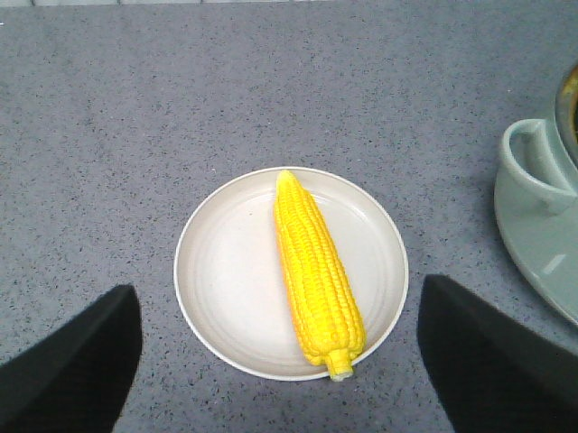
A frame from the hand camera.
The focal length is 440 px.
Who's farther from the camera here, pixel (477, 21) or pixel (156, 271)? Use a full sentence.
Of pixel (477, 21) and pixel (156, 271), the one with the larger depth is pixel (477, 21).

How far is pixel (240, 157) from where the picture was taken? Use a full sentence.
The camera sees pixel (240, 157) at a depth of 47.6 cm.

Farther one, pixel (238, 260) or pixel (434, 47)? Use a full sentence.
Ranking pixel (238, 260) and pixel (434, 47) by depth, the farther comes out as pixel (434, 47).

Pixel (489, 179) is less than 70 cm from camera, true? Return a boolean.
true

Depth reading at pixel (200, 392)? Use a full sentence.
The camera sees pixel (200, 392) at a depth of 34.2 cm.

